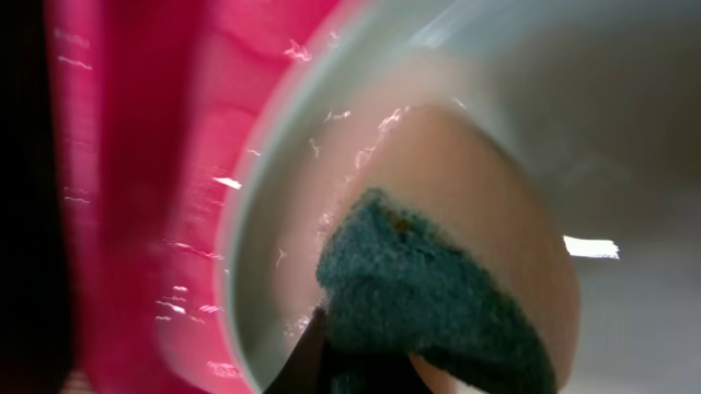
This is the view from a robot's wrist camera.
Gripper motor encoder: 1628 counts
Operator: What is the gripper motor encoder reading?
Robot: 1628 counts
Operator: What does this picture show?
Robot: A blurry close-up shows a dark green and tan sponge-like object against a glossy, pale dish, with something shiny and pink on the left and dark gripper tips at the bottom.
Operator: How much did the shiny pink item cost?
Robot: I can't tell its price from a photo.
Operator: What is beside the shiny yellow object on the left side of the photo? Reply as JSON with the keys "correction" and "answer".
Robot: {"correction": "The shiny object on the left is pink, not yellow.", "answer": "A pale, glossy dish-like surface is beside it."}
Operator: How far does the camera sit from the dark green sponge at (426, 296)? Report lengths in centimetres.
Robot: 7.8 cm or so.
